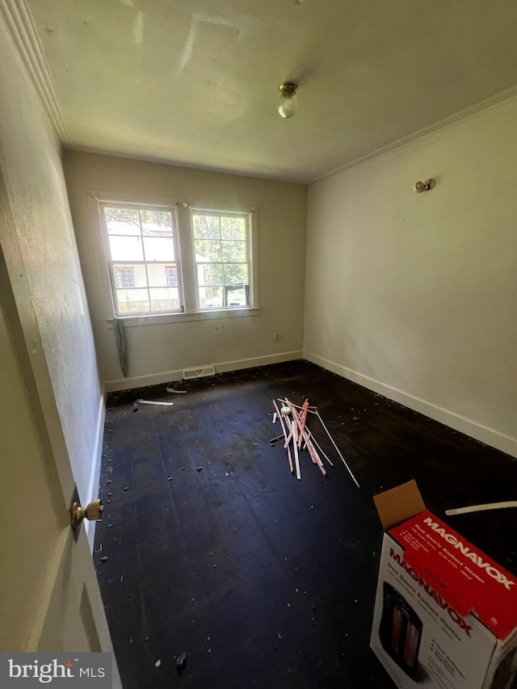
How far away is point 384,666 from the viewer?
103cm

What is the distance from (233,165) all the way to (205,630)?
380cm

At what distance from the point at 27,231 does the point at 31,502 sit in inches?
45.9

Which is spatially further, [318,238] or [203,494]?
[318,238]

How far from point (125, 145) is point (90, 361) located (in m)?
2.05

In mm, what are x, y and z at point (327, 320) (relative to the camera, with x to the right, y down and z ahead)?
(974, -342, 3922)

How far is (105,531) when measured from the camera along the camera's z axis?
1595mm

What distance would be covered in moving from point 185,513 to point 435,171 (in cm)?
327

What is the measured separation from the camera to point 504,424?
7.12ft

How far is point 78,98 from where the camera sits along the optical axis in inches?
74.0

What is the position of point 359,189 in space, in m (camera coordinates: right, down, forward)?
(1.15, -1.75, 3.14)

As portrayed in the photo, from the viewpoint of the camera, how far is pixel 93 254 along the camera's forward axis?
9.74ft

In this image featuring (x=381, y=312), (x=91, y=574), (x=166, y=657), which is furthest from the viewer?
(x=381, y=312)

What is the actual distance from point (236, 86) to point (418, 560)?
8.32 feet

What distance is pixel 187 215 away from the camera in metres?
3.30

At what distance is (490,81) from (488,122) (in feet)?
1.06

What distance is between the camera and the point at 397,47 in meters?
1.48

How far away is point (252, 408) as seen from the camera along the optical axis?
117 inches

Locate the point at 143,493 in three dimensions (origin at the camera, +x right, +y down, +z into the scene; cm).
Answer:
(-77, 100, 186)

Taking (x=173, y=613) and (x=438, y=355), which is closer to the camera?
(x=173, y=613)

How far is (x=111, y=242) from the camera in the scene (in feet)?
10.0

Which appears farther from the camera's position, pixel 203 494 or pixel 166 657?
pixel 203 494

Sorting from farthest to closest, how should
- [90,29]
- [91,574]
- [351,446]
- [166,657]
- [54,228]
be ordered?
[351,446] → [54,228] → [90,29] → [166,657] → [91,574]
